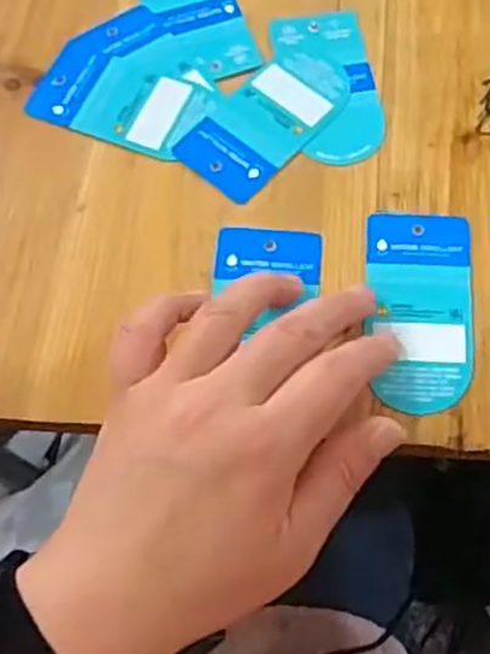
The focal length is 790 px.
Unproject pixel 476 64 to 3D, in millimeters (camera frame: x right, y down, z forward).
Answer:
(119, -135, 389)

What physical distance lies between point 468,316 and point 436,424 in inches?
2.01

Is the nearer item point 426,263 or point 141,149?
point 426,263

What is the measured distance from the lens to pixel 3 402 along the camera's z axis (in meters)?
0.338

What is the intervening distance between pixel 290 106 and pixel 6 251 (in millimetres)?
149

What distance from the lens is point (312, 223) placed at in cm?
36.1

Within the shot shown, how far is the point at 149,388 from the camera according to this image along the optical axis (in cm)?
30.0

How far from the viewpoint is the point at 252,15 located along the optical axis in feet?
1.357

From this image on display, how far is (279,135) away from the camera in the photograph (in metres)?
0.380

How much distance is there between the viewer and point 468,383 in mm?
324

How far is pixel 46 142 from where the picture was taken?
1.285 feet

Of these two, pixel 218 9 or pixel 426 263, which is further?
pixel 218 9

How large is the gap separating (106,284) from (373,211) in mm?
125

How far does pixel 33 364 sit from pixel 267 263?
0.352 feet

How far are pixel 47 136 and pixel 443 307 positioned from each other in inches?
8.12

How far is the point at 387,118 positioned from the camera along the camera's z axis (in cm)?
38.0

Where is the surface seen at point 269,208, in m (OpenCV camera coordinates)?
(0.012, -0.055, 0.366)

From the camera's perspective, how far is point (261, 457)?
0.276 m

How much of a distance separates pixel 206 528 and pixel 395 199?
0.176m

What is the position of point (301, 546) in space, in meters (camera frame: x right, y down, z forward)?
(0.021, 0.078, 0.287)

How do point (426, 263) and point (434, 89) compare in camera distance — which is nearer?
point (426, 263)
